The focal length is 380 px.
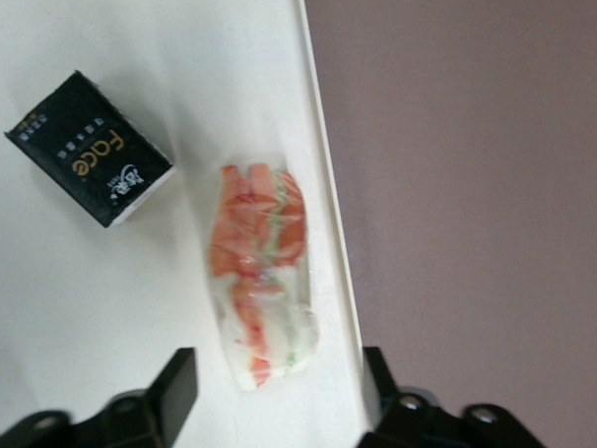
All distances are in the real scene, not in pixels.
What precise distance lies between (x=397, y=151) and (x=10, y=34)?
0.250 m

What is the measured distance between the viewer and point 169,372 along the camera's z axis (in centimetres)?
12.5

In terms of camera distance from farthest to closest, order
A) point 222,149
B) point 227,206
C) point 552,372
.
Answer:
1. point 552,372
2. point 222,149
3. point 227,206

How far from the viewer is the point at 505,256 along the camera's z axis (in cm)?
28.7

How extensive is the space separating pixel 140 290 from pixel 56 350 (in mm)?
66

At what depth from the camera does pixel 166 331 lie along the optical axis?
25.7cm

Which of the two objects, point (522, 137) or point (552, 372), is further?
point (552, 372)

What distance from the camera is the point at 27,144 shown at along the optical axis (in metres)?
0.208

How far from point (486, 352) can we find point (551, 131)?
0.178m

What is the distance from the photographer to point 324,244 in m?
0.265

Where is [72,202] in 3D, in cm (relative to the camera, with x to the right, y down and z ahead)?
(-14.3, -1.4, 24.1)

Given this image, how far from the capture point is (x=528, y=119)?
0.278m

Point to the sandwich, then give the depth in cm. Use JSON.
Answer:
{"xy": [260, 275], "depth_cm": 22.8}

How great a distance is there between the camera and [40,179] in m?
0.237

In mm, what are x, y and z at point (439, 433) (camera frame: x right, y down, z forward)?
(36, 54, 95)

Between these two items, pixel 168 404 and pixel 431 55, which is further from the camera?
pixel 431 55

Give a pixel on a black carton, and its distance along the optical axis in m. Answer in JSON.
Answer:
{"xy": [90, 150], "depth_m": 0.213}

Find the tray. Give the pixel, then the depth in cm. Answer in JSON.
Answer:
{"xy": [134, 316], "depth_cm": 25.3}

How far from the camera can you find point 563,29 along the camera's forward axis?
0.275 meters

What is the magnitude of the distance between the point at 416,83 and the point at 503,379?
241 millimetres
